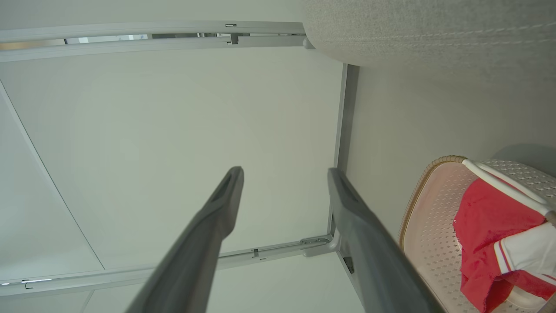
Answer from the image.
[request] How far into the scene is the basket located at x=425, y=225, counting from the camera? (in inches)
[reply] around 18.0 in
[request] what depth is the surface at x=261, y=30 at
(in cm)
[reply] around 71.6 cm
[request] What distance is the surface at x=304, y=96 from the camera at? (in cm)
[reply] around 83.8 cm
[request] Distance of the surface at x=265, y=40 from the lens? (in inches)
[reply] around 28.9 in
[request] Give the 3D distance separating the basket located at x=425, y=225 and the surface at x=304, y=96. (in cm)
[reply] around 58.3 cm
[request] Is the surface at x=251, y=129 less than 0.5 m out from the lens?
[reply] no
